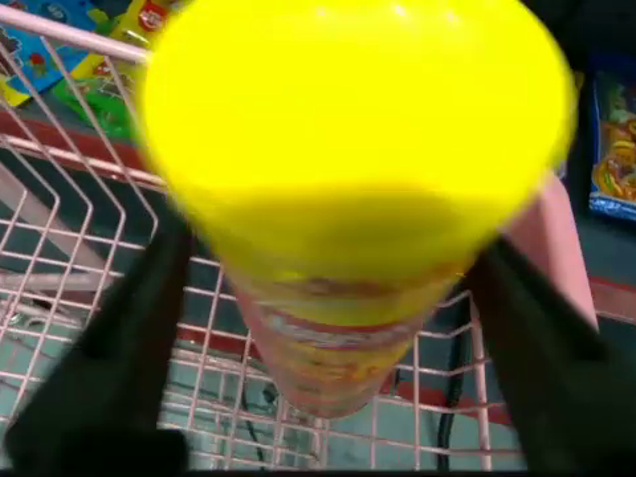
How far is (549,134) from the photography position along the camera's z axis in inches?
2.53

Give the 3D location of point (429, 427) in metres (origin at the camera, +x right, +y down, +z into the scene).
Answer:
(0.205, 0.347, 0.790)

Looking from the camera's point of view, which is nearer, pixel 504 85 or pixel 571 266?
pixel 504 85

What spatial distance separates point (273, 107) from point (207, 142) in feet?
0.04

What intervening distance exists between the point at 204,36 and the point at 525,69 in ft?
0.16

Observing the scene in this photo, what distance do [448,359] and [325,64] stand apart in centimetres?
79.6

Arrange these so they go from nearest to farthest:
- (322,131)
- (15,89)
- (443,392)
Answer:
(322,131), (15,89), (443,392)

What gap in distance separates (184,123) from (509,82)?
0.05 metres

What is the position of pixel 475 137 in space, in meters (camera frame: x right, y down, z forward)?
(0.023, -0.015, 0.063)

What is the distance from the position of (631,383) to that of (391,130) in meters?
0.06

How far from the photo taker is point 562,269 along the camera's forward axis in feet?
0.53

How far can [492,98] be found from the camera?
0.212 feet

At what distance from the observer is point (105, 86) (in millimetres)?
438

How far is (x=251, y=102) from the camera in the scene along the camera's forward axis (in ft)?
0.21

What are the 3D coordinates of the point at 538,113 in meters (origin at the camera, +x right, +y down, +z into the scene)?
(0.032, -0.018, 0.065)

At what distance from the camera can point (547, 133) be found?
64 mm

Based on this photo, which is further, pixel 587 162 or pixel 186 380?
pixel 186 380

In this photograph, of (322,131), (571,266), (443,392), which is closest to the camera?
(322,131)

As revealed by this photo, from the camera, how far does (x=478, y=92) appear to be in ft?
0.21

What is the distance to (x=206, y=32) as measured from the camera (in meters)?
0.07

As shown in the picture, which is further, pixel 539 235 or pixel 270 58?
pixel 539 235

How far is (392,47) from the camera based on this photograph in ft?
0.22
